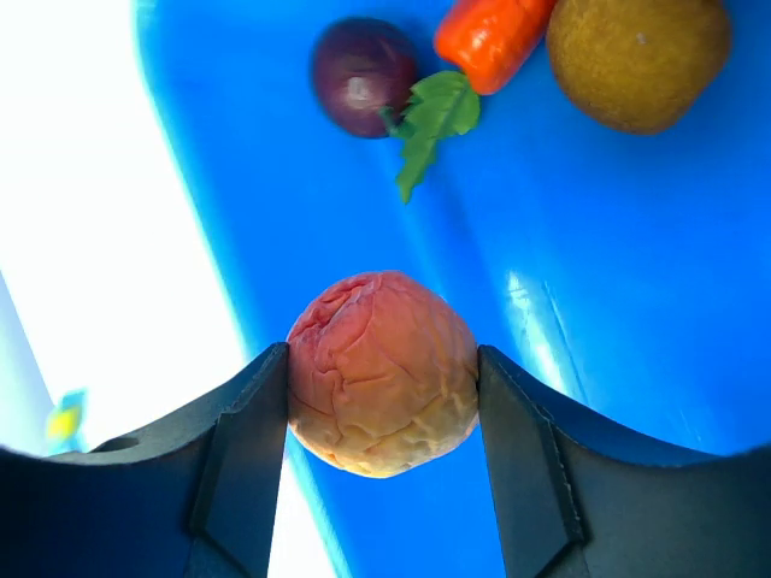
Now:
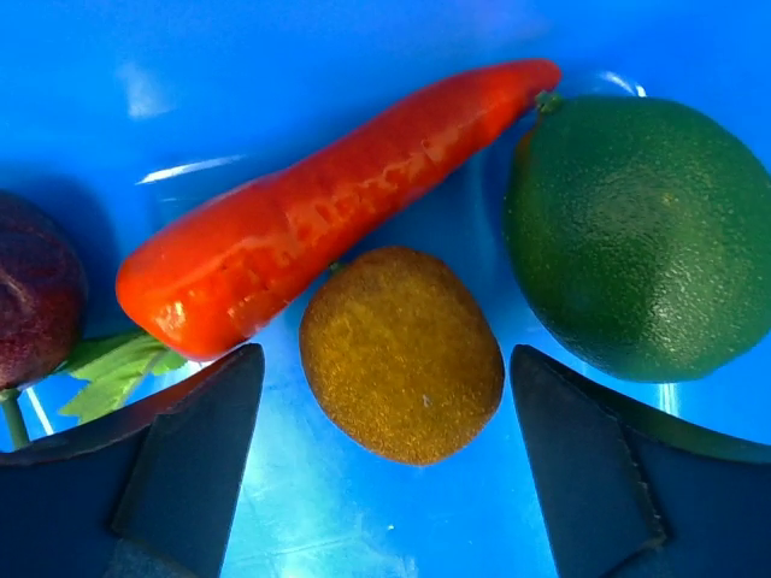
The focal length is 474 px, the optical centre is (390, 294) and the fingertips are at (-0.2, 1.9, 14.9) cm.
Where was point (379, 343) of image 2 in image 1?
[598, 4]
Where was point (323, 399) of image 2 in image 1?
[564, 75]
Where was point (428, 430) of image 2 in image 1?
[647, 68]
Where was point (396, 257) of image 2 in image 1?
out of view
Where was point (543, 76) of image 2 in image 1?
out of view
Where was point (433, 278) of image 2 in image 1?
out of view
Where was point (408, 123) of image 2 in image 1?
out of view
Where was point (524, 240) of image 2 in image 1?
out of view
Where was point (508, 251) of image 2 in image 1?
out of view
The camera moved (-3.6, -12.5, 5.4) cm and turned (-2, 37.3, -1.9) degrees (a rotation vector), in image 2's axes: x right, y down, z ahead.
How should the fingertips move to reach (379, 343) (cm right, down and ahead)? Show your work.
Match in image 1: (598, 4)
Lens distortion: small
With the camera's turn undone = (598, 4) rotated by (2, -37.3, 1.9) degrees = (286, 2)
Disparity in y = 2 − 343 = -341 px
Pixels from centre = 2 − 294 = -292 px
Depth = (focal length × move down − pixels from centre × move ahead) / disparity = (474 × (-12.5) − (-292) × 5.4) / (-341) = (-5925 − (-1576.8)) / (-341) = -4348.2 / (-341) = 12.8 cm
Right of the camera = (x − centre x) × depth / focal length = (379 − 390) × 12.8 / 474 = -0.3 cm
Down from the camera = (y − centre y) × depth / focal length = (343 − 294) × 12.8 / 474 = 1.3 cm
From the fingertips = (right, down, depth) − fingertips = (-0.3, 1.3, 12.8) − (-0.2, 1.9, 14.9) = (-0.1, -0.6, -2.1) cm
If I closed now, would that point be between the fingertips? no
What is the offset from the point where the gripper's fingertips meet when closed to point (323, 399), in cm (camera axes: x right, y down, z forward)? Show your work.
Match in image 1: (564, 75)
Lens distortion: small
With the camera's turn undone = (564, 75) rotated by (2, -37.3, 1.9) degrees = (252, 60)
Disparity in y = 60 − 399 = -339 px
Pixels from centre = 60 − 294 = -234 px
Depth = (focal length × move down − pixels from centre × move ahead) / disparity = (474 × (-12.5) − (-234) × 5.4) / (-339) = (-5925 − (-1263.6)) / (-339) = -4661.4 / (-339) = 13.8 cm
Right of the camera = (x − centre x) × depth / focal length = (323 − 390) × 13.8 / 474 = -2.0 cm
Down from the camera = (y − centre y) × depth / focal length = (399 − 294) × 13.8 / 474 = 3.1 cm
From the fingertips = (right, down, depth) − fingertips = (-2.0, 3.1, 13.8) − (-0.2, 1.9, 14.9) = (-1.8, 1.2, -1.1) cm
If I closed now, would that point be between the fingertips? yes
